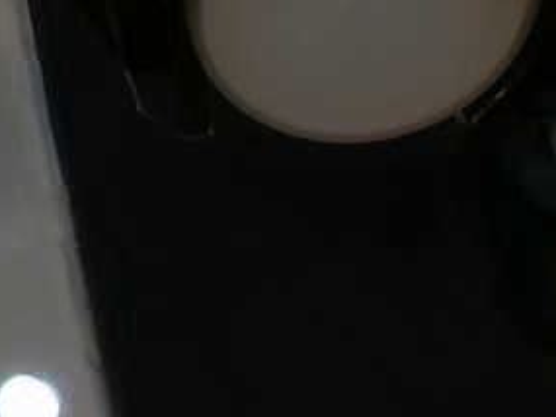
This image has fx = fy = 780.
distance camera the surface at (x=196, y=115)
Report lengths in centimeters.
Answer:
9.1 cm
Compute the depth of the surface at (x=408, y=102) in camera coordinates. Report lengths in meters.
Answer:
0.087 m
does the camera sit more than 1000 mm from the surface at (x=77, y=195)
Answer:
no
